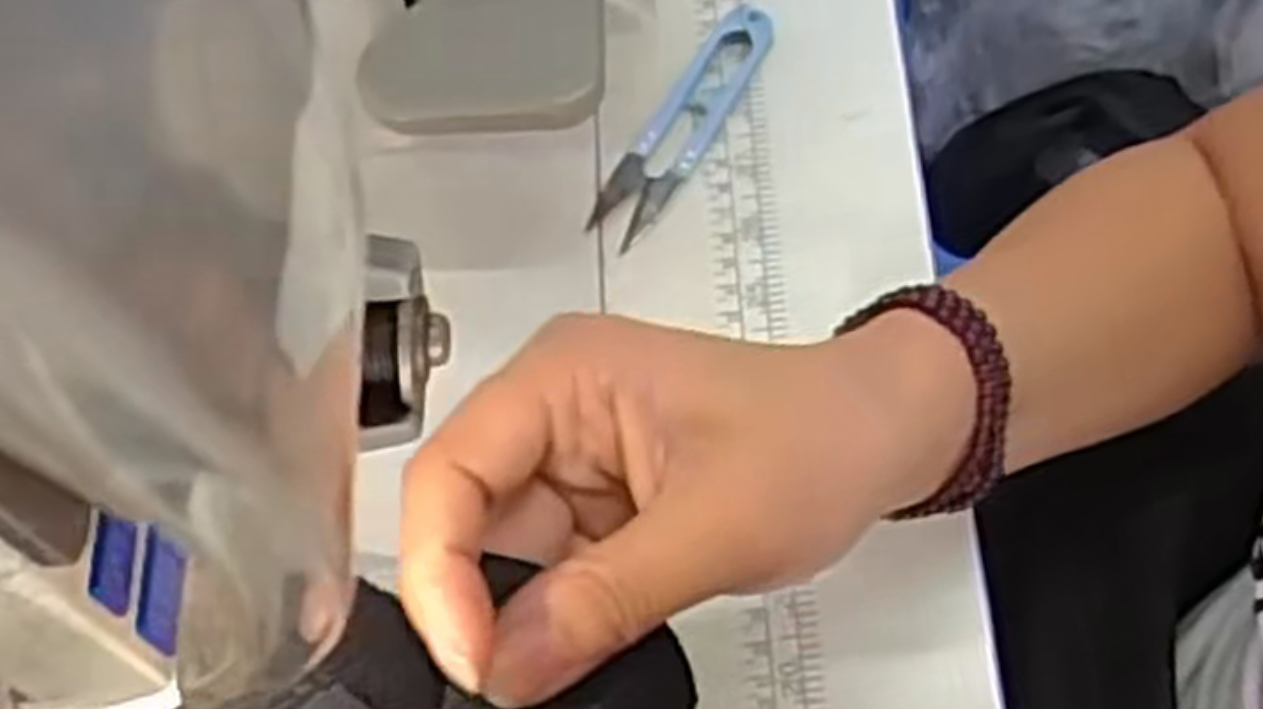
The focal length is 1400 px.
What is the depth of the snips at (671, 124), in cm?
49.4
